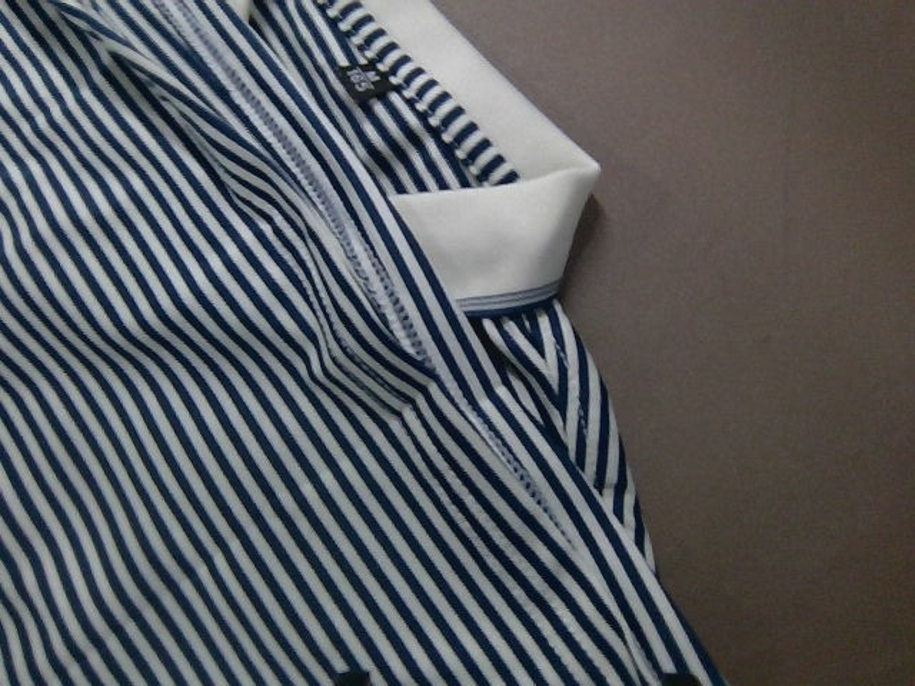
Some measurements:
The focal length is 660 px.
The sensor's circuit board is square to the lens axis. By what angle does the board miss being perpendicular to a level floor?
77 degrees
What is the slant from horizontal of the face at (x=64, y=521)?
0 degrees
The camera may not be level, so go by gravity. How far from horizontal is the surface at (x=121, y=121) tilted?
8 degrees
